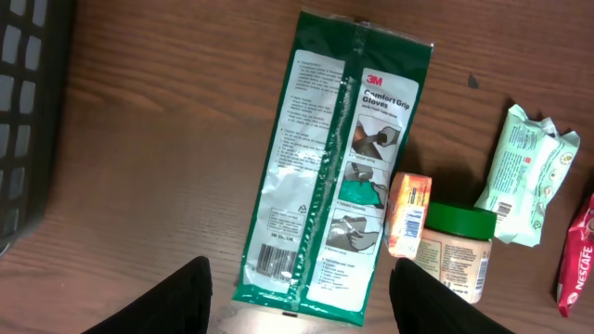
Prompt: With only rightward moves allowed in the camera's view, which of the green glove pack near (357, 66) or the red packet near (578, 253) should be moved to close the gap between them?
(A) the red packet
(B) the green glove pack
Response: B

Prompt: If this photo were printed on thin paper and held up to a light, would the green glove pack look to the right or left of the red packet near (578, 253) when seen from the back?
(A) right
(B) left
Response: A

